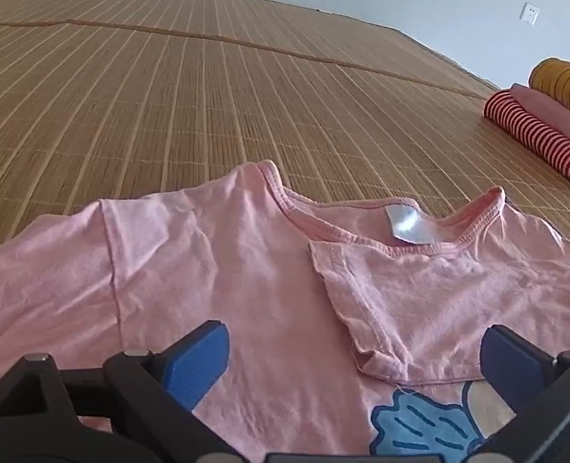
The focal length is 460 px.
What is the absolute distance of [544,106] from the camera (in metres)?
0.556

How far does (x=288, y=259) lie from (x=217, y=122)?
218 millimetres

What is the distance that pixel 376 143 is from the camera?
479 millimetres

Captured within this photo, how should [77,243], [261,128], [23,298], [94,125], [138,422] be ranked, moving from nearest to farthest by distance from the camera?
[138,422], [23,298], [77,243], [94,125], [261,128]

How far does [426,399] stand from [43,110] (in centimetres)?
36.0

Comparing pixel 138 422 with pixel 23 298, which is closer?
pixel 138 422

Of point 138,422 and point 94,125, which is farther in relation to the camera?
point 94,125

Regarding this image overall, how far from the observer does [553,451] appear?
0.057 m

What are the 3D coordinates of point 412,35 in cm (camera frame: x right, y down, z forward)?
(48.1, -77.8, 164.0)

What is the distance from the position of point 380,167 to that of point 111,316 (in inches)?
11.94

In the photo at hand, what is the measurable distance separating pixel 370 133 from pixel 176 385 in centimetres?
44.6

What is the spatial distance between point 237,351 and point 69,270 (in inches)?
3.35

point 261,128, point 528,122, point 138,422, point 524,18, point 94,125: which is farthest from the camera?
point 524,18

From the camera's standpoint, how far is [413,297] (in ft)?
0.778

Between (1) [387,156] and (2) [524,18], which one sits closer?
(1) [387,156]

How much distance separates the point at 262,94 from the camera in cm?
52.2

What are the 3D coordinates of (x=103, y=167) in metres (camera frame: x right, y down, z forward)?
(-0.126, -0.043, 0.296)

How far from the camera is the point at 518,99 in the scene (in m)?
0.623

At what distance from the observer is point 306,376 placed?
0.184m

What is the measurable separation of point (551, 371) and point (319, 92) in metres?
0.562

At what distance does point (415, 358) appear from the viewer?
0.201 m

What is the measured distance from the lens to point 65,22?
632 mm

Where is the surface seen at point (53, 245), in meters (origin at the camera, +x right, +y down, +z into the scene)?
(-0.111, 0.007, 0.198)
